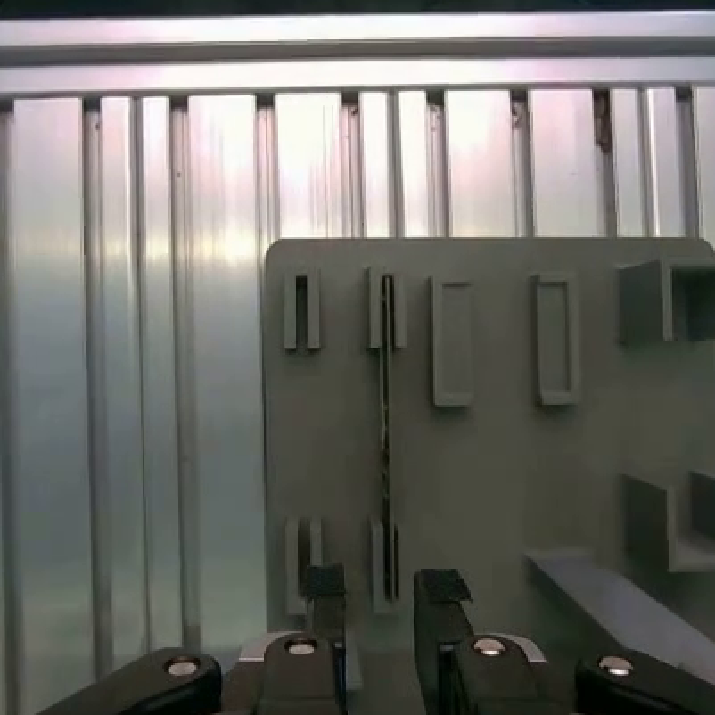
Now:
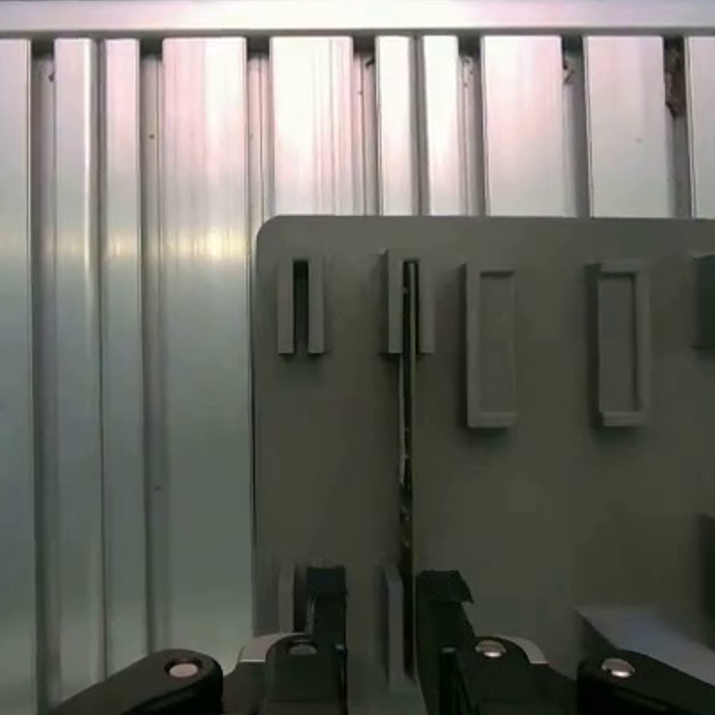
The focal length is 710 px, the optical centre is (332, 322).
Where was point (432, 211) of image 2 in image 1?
[406, 231]
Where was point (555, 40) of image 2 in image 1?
[504, 93]
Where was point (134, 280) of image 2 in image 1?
[167, 291]
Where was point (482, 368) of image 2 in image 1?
[445, 358]
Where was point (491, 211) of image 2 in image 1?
[453, 231]
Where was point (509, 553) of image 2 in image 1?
[469, 506]
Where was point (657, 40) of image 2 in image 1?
[587, 92]
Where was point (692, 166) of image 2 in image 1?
[617, 194]
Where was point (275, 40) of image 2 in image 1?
[278, 95]
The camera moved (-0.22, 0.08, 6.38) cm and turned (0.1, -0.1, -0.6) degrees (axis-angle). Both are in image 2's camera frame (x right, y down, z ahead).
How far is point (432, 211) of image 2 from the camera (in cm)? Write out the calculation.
In image 1: (406, 231)
Lens distortion: small
Corrected for the turn = (406, 231) rotated by (-0.1, 0.1, 0.6) degrees = (408, 233)
Shift in x = 408 - 432 = -24 px
Pixels from centre = 408 - 332 = 76 px
Depth = (focal length * move right - pixels from centre * move ahead) / shift = (710 * (-0.22) - 76 * 6.38) / (-24) = (-156.2 - 484.88) / (-24) = -641.08 / (-24) = 26.7 cm
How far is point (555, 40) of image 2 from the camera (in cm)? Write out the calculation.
In image 1: (504, 93)
Lens distortion: small
Corrected for the turn = (504, 93) rotated by (-0.1, 0.1, 0.6) degrees = (508, 96)
Shift in y = 96 - 40 = 56 px
Pixels from centre = 96 - 322 = -226 px
Depth = (focal length * move down - pixels from centre * move ahead) / shift = (710 * 0.08 - (-226) * 6.38) / 56 = (56.8 - (-1441.88)) / 56 = 1498.68 / 56 = 26.8 cm
